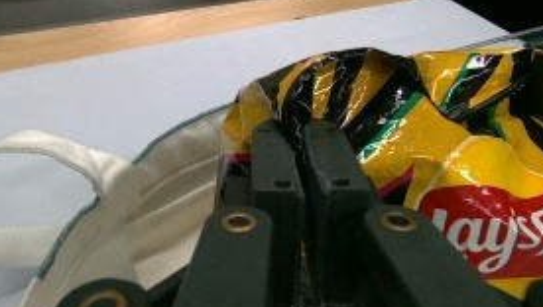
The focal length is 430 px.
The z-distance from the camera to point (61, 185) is 11 inches.
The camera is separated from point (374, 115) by 5 inches.
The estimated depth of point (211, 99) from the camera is 15 inches.
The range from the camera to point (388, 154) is 4 inches.
